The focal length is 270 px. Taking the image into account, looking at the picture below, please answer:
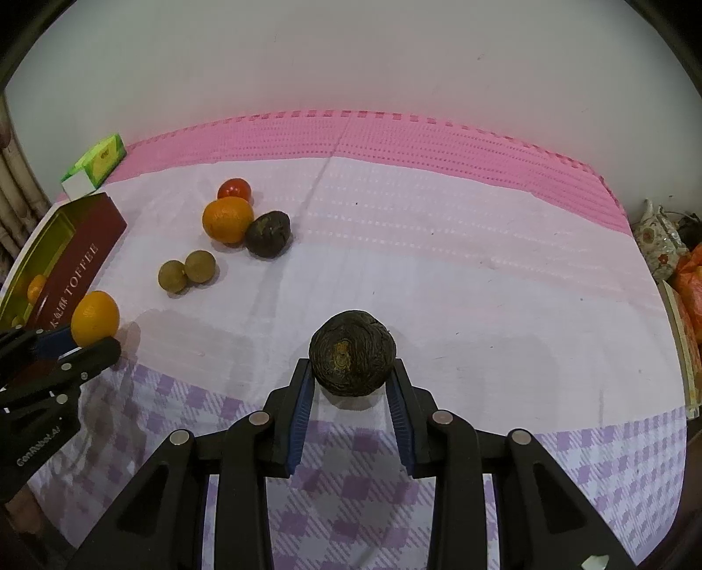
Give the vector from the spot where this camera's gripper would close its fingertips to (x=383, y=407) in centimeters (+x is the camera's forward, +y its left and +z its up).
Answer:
(0.4, -1.7, -2.1)

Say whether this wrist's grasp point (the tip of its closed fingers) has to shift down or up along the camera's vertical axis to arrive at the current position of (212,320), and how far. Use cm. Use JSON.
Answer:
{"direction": "up", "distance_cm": 2.1}

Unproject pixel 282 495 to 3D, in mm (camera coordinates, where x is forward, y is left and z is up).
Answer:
(106, 33, -99)

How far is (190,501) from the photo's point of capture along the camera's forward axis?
0.046 metres

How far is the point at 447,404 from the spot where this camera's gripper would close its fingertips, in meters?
0.057

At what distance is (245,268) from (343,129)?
24.4cm

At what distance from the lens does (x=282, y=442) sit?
7.0cm

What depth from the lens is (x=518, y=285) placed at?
0.175m

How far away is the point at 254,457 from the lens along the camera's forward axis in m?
0.061

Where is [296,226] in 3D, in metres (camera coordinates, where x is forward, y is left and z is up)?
(0.205, 0.041, 0.056)

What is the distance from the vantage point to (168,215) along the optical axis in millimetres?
225

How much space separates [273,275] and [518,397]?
6.99 inches

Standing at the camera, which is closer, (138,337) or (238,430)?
(238,430)

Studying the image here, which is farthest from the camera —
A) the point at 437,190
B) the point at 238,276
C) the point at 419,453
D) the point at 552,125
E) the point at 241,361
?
the point at 552,125

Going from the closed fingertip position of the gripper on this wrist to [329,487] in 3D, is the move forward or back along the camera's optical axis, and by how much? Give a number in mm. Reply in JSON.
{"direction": "back", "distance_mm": 19}

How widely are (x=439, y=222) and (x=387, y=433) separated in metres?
0.165

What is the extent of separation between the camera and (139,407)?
12.6 centimetres

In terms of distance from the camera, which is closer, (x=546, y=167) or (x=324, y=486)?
(x=324, y=486)

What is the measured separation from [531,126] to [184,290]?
499mm

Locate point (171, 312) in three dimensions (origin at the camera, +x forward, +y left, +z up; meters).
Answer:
(0.164, 0.128, -0.010)

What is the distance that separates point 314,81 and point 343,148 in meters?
0.162

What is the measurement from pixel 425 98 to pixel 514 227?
0.249 metres

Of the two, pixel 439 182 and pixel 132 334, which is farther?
pixel 439 182

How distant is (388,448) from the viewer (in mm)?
121

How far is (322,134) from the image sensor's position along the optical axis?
0.990 ft

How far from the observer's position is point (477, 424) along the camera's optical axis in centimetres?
12.5

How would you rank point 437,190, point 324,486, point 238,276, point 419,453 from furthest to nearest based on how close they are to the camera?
point 437,190 > point 238,276 > point 324,486 > point 419,453
